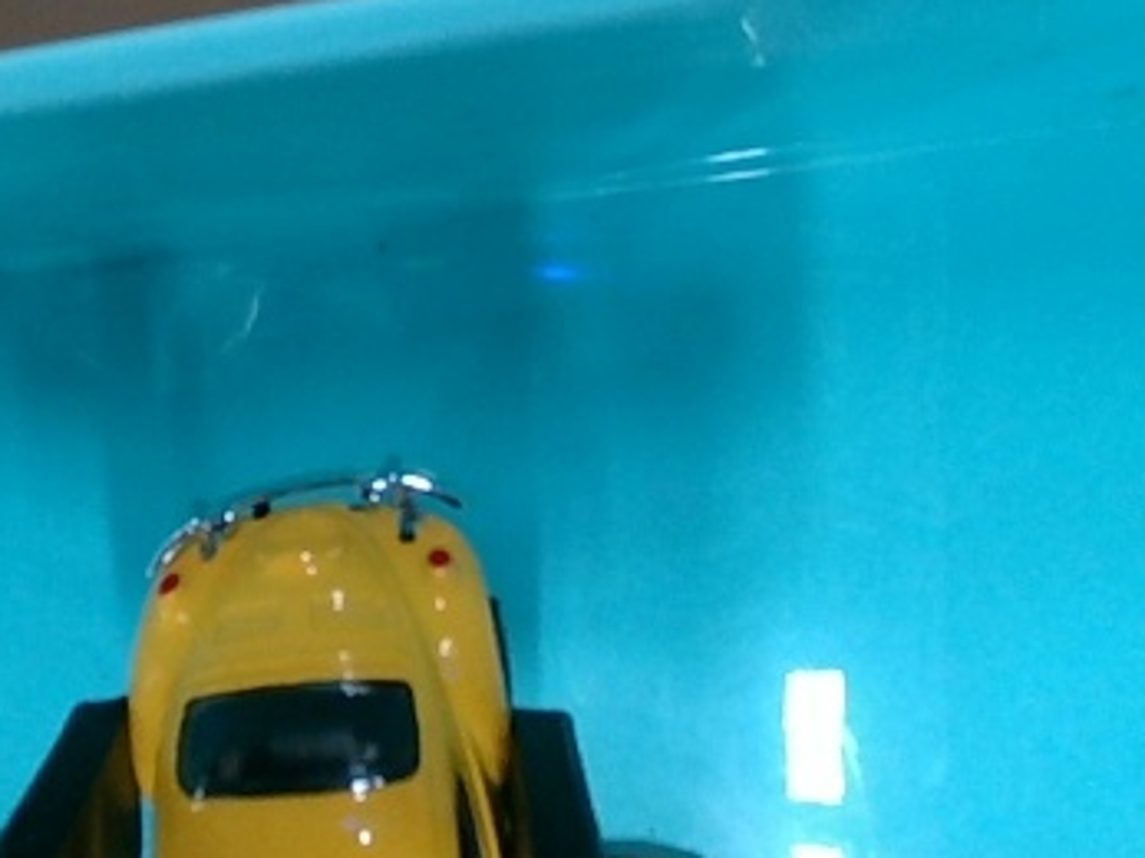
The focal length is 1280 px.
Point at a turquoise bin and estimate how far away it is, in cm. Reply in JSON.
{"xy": [915, 318], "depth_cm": 16.9}
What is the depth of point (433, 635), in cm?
14.6
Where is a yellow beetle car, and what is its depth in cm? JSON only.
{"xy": [321, 681], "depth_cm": 13.8}
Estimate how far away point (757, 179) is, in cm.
17.0
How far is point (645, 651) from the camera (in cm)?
17.8
